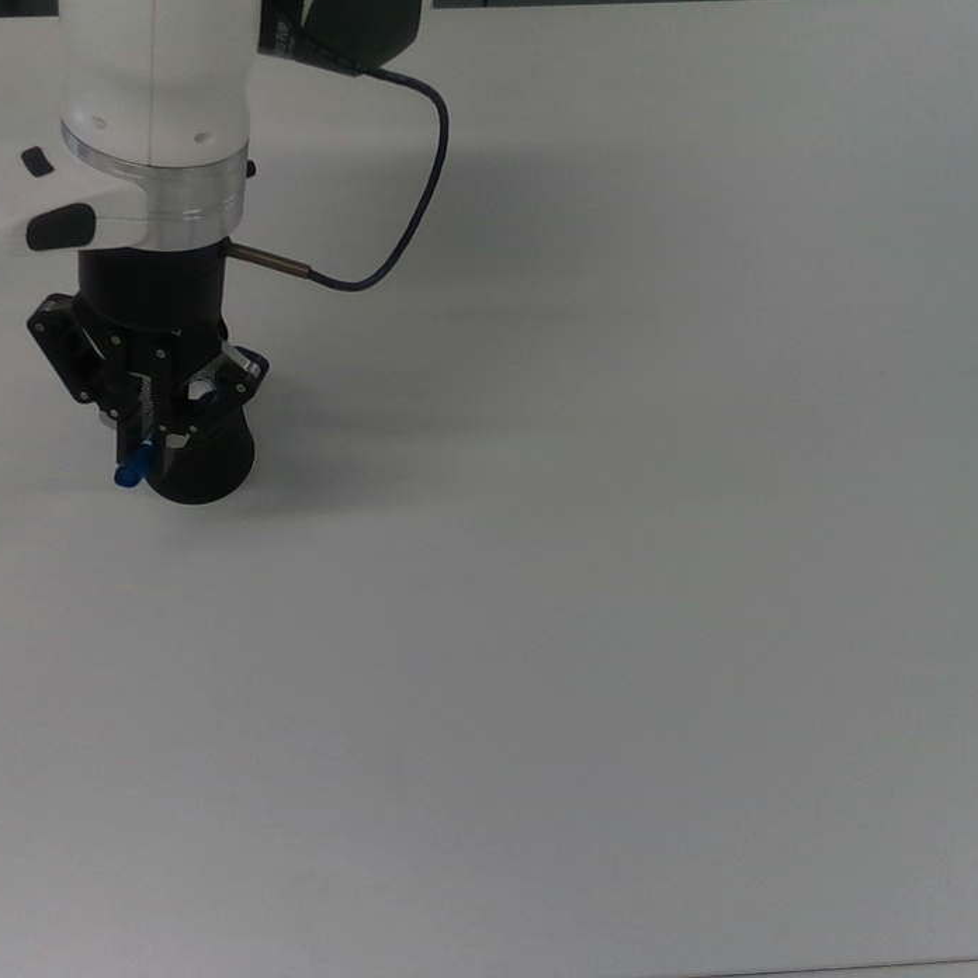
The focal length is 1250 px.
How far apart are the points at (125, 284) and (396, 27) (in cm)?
18.7
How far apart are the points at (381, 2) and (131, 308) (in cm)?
19.6
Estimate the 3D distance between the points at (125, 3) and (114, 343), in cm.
20.7
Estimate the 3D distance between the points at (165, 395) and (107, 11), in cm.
22.9
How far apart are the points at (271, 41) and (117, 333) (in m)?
0.174
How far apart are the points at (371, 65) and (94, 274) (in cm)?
17.9
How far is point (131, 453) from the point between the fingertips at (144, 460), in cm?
1.0
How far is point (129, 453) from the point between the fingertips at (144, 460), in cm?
1.1
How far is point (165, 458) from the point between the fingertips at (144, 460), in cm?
2.2
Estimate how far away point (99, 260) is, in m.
0.623
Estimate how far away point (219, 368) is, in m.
0.692
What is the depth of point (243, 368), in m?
0.691
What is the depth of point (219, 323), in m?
0.681
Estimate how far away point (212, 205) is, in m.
0.601
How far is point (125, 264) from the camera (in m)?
0.618
